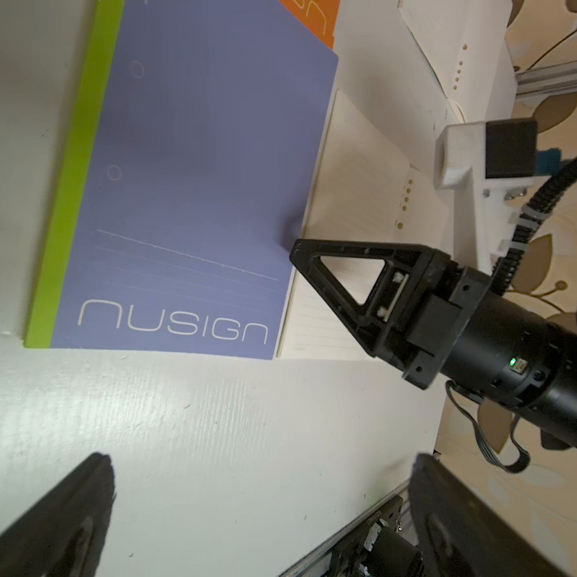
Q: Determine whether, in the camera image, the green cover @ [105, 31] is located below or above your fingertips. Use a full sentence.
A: In the camera image, the green cover @ [105, 31] is above the fingertips.
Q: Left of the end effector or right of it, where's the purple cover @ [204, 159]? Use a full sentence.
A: Relative to the end effector, the purple cover @ [204, 159] falls on the left.
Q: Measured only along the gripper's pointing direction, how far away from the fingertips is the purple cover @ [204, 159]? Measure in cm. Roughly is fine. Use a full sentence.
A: Ignoring sideways offset, the purple cover @ [204, 159] is ahead of the fingertips along the approach axis by 14 centimetres.
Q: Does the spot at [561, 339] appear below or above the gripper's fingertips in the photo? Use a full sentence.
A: In the photo, the spot at [561, 339] is above the gripper's fingertips.
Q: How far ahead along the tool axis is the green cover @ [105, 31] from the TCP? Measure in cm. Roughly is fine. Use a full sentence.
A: To be level with the green cover @ [105, 31], the gripper must still advance 12 centimetres.
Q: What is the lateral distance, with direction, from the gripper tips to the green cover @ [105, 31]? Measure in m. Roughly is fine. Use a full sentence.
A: The lateral move that lines the hand up with the green cover @ [105, 31] is 0.07 metres to the left.
